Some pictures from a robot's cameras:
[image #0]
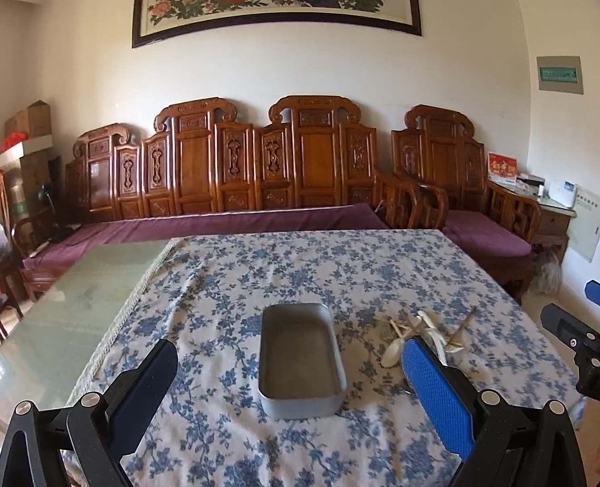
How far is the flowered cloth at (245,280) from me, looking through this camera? 0.67m
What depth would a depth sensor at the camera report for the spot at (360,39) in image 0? 1.31m
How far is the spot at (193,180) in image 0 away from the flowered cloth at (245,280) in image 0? 1.06m
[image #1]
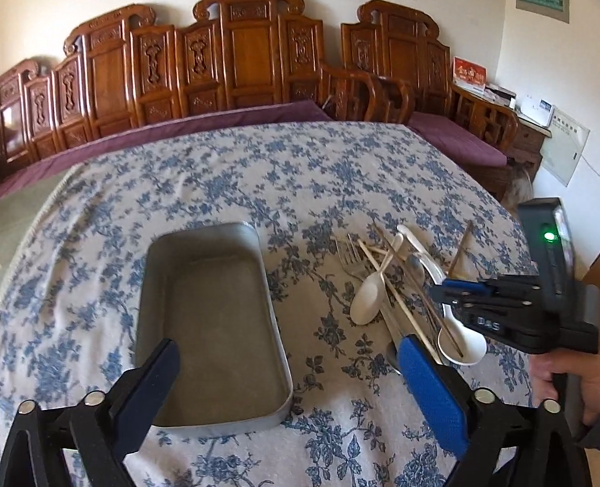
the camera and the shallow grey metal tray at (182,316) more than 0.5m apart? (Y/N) N
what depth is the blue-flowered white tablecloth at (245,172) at 0.49m
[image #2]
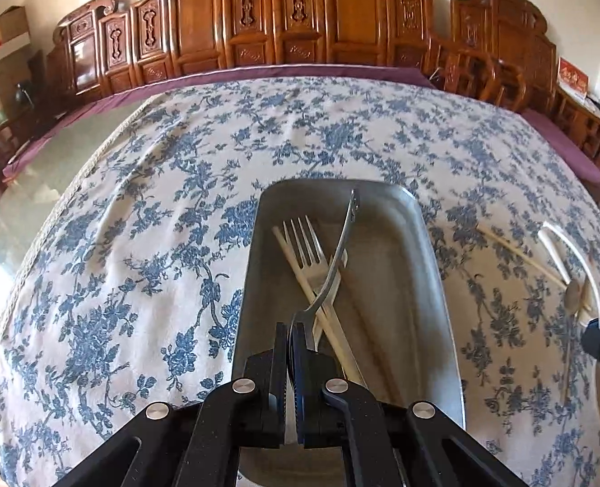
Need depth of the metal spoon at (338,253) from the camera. 0.22m
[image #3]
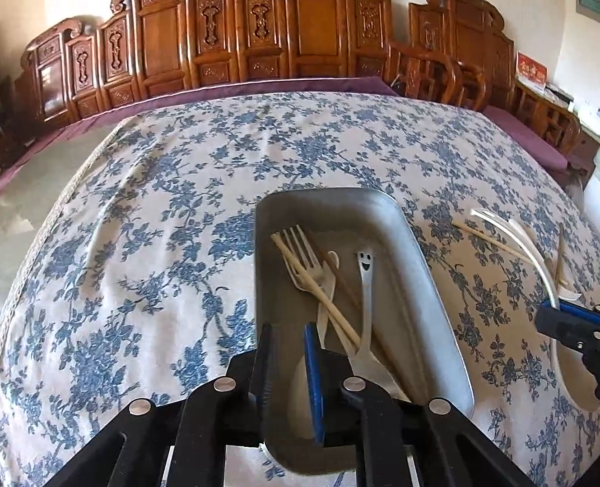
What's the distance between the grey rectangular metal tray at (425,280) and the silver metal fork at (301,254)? 0.10m
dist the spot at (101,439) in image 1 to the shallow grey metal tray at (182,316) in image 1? 0.24m
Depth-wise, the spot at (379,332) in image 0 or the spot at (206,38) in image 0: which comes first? The spot at (379,332) in image 0
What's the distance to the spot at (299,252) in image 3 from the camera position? 0.23m
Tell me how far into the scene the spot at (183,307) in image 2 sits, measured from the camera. 0.20m
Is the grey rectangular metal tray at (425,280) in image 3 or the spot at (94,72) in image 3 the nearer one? The grey rectangular metal tray at (425,280) in image 3
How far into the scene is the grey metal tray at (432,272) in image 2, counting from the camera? 0.17m
